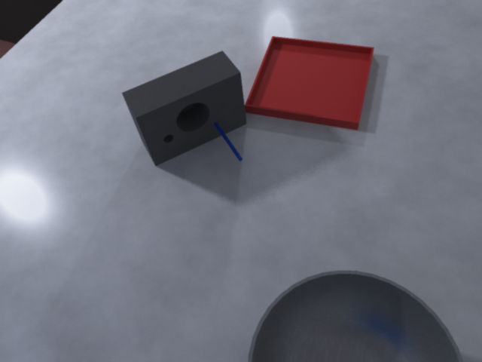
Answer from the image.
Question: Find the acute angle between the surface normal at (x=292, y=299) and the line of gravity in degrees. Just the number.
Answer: 73

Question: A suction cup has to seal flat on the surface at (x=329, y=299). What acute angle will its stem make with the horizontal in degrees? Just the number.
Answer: 32

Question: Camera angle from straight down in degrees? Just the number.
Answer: 36

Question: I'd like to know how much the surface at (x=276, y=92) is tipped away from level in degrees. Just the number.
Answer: 0

